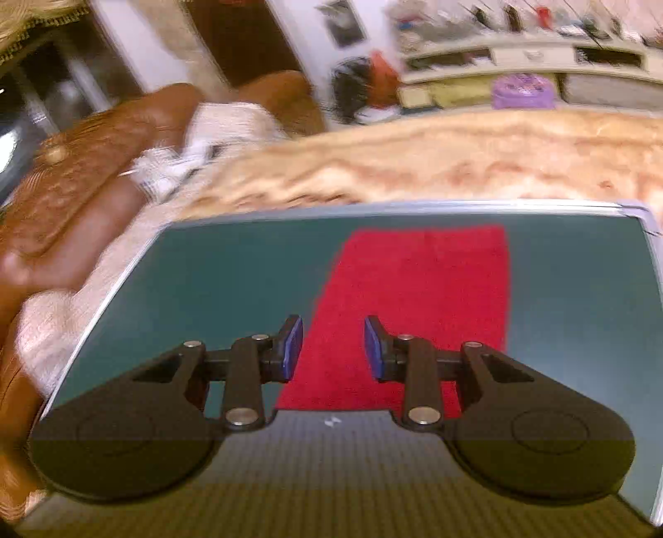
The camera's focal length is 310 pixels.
At what distance from the camera does the marble-patterned tabletop at pixel x=435, y=166 appear in centimeters? No need to be exact. Tell me briefly. 39 cm or so.
Say the depth of the brown leather sofa at pixel x=79, y=174. Report lengths in centimeters. No need to be exact. Tell me briefly. Estimated at 116 cm.
Tell me if the spot at pixel x=130, y=254 is nearer to the camera than 50 cm. Yes or no? No
How far does the camera sit from the spot at pixel x=507, y=253 in centimeters? No need to be exact. Tell me briefly. The spot at pixel x=507, y=253 sits about 24 cm away.
Find the distance between the spot at pixel x=559, y=319 and the camera. Report lengths in centimeters. No need to be exact. Tell me briefly. It's 18 cm away.
Less than 400 cm from the camera: is that where the spot at pixel x=323, y=63 is? Yes or no? Yes
how far away is the marble-patterned tabletop at pixel x=435, y=166 from the spot at pixel x=323, y=63
Report lengths in centimeters. No need to be exact. Tell me briefly. Roughly 197 cm in a straight line.
